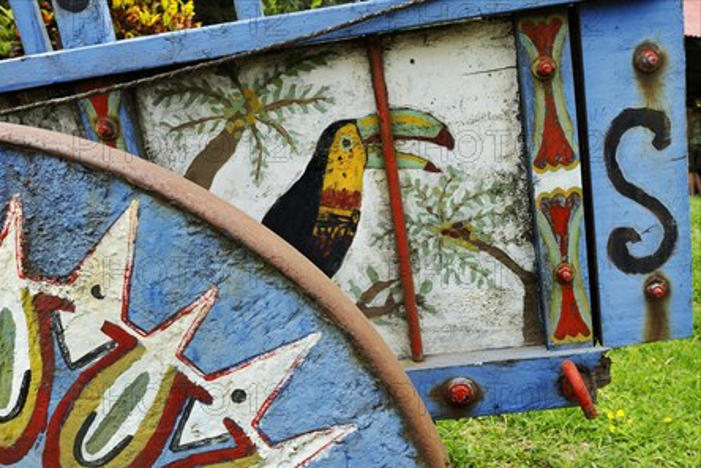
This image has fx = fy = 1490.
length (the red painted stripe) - 1.4 feet
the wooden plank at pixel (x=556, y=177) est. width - 0.2 feet
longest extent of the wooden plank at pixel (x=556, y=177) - 1.4 feet
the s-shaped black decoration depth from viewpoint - 6.3 feet
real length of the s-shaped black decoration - 0.7 feet
